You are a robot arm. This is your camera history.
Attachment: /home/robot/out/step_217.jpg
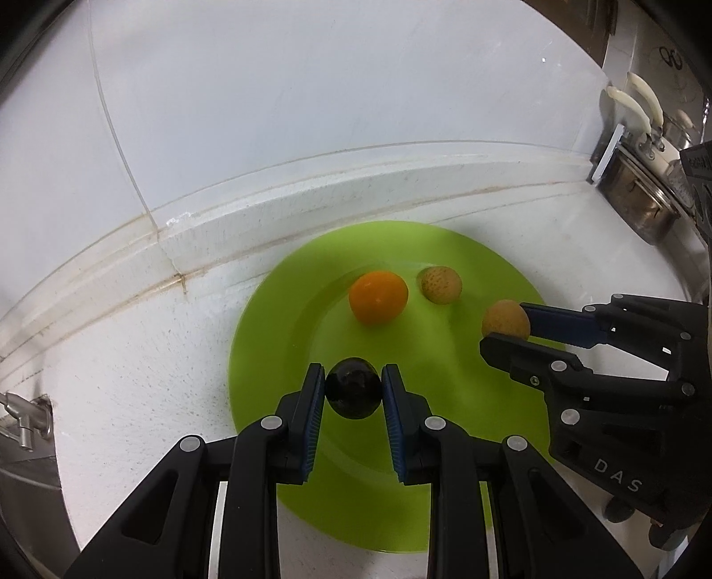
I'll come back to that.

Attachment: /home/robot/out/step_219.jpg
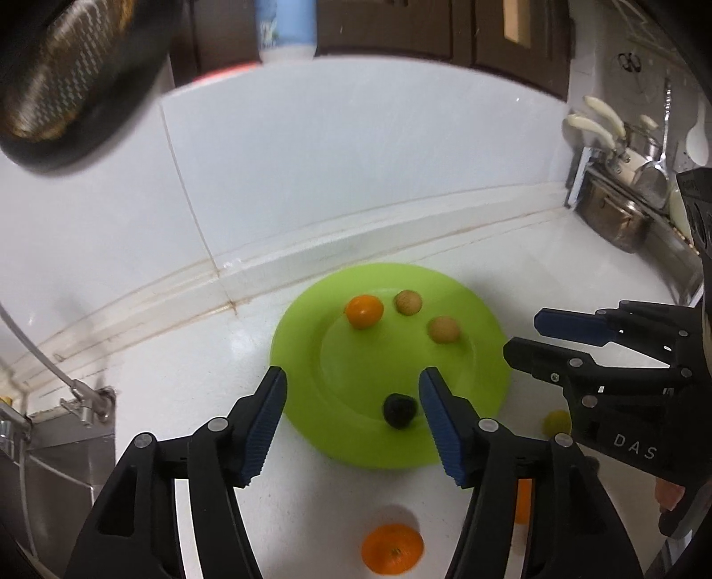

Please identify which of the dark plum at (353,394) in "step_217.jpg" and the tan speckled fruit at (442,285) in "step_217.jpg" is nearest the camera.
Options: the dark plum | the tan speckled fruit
the dark plum
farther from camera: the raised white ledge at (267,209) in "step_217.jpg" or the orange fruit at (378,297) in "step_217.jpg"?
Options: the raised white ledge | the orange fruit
the raised white ledge
